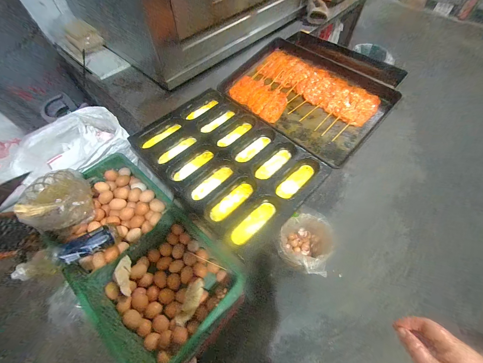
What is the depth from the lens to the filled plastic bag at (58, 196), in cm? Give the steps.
Opposite edges: (13, 207), (94, 207)
Actual size across the view ≈ 24.8 cm
Size in pixels = 94 - 13 = 81 px
Focal length ≈ 210 px
Depth = focal length · actual size / size in pixels = 210 · 24.8 / 81 = 64.3 cm
